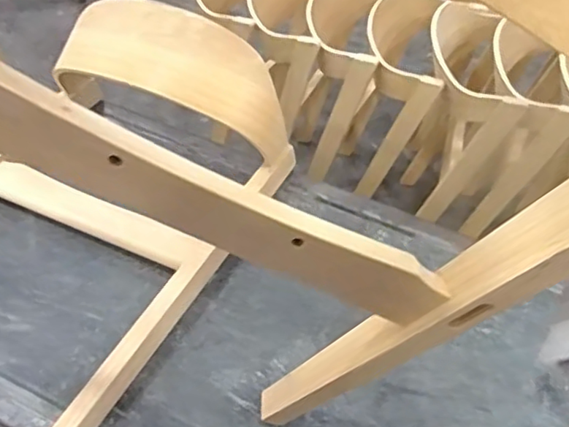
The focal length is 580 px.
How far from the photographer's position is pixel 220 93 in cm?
108.8

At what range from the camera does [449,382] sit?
35.51 inches

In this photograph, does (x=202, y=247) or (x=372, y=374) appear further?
(x=202, y=247)

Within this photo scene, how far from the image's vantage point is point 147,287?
1.001 m

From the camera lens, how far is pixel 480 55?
1.998 meters

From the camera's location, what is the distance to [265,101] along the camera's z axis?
108.5 centimetres

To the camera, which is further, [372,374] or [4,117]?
[372,374]

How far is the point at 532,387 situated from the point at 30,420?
0.777m

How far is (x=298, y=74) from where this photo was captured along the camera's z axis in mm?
1720

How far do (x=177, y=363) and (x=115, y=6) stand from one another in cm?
70.1

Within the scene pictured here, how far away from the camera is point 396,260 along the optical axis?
494 mm

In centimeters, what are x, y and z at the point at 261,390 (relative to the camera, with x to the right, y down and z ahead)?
(-3.6, 27.4, 86.6)

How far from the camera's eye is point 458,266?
513 millimetres

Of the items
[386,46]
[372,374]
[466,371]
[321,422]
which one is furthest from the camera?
[386,46]

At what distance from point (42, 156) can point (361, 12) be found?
150.7 centimetres

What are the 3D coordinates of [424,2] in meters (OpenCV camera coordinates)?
(0.428, -0.635, 1.825)

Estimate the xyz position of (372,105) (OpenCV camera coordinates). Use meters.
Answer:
(0.341, -0.410, 2.283)

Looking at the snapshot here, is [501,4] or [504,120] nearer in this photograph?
[501,4]

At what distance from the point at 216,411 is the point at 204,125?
60.3 centimetres

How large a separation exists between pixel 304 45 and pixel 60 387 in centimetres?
113.1

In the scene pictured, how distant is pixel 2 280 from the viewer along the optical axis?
1002mm

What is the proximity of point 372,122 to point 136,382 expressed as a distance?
66.88 inches

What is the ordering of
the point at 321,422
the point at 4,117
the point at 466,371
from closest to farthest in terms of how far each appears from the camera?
the point at 4,117
the point at 321,422
the point at 466,371
